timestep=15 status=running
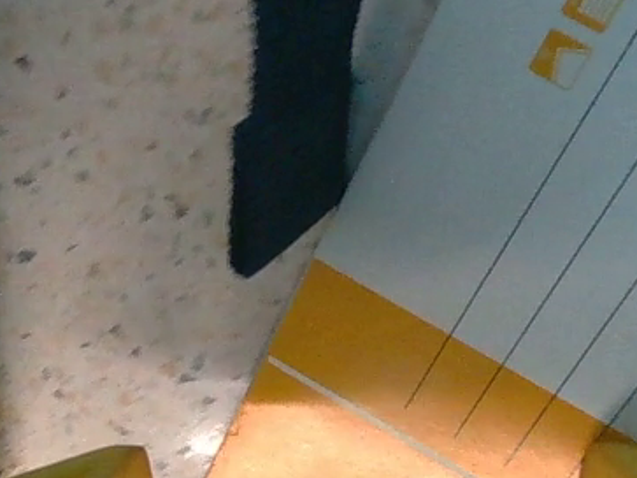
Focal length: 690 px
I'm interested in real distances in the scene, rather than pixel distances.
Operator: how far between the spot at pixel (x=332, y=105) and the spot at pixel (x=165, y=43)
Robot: 26 mm
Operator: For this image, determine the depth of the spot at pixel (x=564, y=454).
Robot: 95 mm
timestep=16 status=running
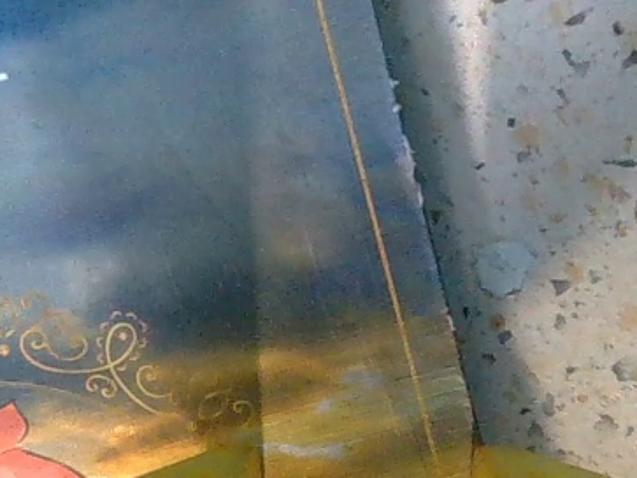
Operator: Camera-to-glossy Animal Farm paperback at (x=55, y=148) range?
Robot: 88 mm
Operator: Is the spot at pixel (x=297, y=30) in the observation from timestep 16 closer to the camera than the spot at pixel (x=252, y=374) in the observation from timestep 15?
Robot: yes
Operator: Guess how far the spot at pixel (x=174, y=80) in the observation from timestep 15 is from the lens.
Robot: 97 mm
